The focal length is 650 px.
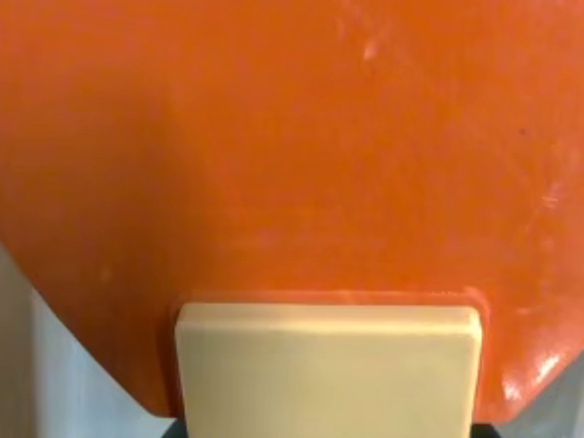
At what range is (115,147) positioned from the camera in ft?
0.232

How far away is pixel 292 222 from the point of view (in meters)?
0.072

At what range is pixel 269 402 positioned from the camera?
76 millimetres

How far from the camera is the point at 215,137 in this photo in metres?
0.069

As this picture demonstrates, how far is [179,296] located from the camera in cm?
7.7

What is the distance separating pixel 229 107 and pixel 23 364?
11.83 inches

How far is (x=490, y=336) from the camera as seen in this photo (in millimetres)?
75

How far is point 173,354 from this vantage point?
0.080m

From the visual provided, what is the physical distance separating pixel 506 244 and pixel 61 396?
0.988ft

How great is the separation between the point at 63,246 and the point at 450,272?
4.4 cm

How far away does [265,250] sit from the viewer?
0.073 meters

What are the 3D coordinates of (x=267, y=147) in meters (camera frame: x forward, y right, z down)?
(0.069, -0.002, -0.007)

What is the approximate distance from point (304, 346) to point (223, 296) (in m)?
0.011

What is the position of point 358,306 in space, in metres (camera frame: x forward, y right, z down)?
(0.074, 0.008, 0.010)

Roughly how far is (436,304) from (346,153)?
2.0cm

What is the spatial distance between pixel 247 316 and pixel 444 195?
26 millimetres

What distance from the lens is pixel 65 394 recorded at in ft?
1.067

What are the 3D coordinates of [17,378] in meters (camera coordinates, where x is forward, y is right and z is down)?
(0.331, -0.135, 0.079)
